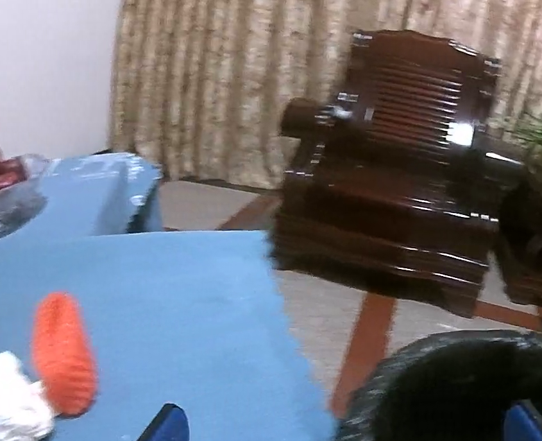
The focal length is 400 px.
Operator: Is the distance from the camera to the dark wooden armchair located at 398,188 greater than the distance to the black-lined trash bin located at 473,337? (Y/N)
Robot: Y
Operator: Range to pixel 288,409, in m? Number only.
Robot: 0.321
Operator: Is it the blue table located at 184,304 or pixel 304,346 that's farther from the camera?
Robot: pixel 304,346
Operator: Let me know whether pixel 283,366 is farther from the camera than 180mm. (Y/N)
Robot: Y
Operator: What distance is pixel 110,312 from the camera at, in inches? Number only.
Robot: 16.8
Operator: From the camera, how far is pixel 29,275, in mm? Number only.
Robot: 480
